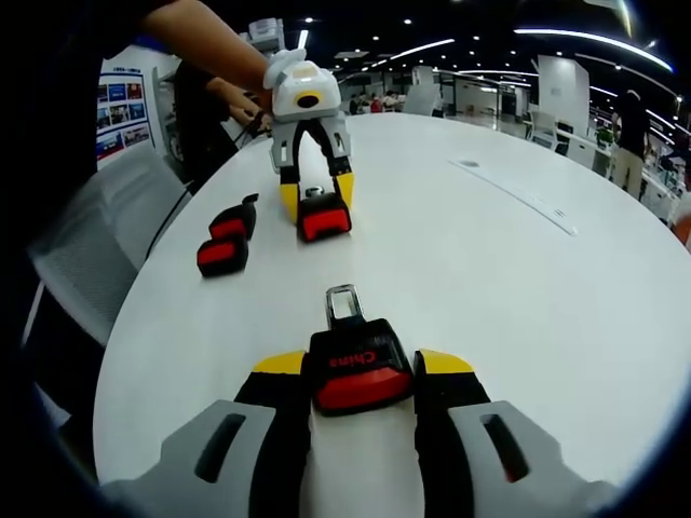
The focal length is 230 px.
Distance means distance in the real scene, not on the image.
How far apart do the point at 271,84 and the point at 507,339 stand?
1.036ft

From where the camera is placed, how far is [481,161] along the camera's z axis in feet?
1.360

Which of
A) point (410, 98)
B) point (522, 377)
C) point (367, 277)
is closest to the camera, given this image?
point (522, 377)

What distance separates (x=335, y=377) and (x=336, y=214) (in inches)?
6.02

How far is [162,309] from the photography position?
0.168 meters

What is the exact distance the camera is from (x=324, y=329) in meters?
0.146

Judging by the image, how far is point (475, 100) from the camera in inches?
173.24

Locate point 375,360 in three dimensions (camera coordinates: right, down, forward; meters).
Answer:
(0.010, 0.048, 0.096)

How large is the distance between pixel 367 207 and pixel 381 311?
15.8 cm

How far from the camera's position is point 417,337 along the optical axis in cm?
13.3

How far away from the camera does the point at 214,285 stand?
0.625ft

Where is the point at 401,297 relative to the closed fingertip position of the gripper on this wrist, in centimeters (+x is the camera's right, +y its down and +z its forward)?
(3.0, -3.1, 3.5)

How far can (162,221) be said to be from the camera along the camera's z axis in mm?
349

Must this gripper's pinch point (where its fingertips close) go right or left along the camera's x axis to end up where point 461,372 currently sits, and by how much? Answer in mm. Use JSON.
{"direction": "right", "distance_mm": 40}

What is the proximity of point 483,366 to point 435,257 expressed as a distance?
105 millimetres

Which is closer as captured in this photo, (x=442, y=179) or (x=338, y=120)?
(x=338, y=120)

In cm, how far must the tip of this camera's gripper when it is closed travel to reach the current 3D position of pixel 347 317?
2.7

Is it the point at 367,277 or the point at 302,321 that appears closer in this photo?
the point at 302,321

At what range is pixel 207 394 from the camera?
0.346 feet

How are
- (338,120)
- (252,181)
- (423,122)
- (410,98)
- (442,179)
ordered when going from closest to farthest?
(338,120), (442,179), (252,181), (423,122), (410,98)

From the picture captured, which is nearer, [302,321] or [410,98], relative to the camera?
[302,321]

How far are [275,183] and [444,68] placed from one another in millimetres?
6795

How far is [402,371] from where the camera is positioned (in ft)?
0.298

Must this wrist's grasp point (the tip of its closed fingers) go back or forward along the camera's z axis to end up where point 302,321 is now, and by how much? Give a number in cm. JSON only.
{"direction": "forward", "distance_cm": 2.7}

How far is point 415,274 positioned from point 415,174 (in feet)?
0.804

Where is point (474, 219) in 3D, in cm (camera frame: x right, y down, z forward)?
(13.8, -4.1, 23.4)

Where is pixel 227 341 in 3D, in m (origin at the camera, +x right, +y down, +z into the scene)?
(-0.092, 0.063, 0.140)
